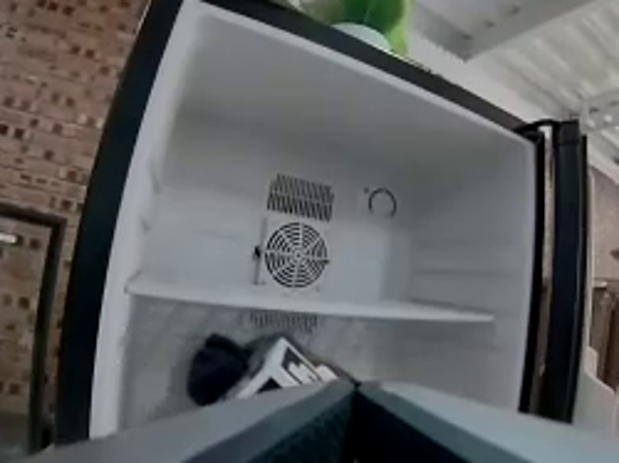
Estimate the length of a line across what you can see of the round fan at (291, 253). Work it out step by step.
True size ≈ 7.5 cm
Edge pixels: (269, 242), (322, 269)
Size in pixels = √((322 - 269)² + (269 - 242)²) = 59 px
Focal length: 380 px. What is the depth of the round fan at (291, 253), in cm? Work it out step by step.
Distance from the camera = focal length · true size / size in pixels = 380 · 7.5 / 59 = 48.3 cm
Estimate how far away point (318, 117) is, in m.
0.38
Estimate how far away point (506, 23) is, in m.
2.62
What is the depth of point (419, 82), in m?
0.32
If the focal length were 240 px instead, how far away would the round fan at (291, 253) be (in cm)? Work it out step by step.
Distance from the camera = focal length · true size / size in pixels = 240 · 7.5 / 59 = 30.5 cm
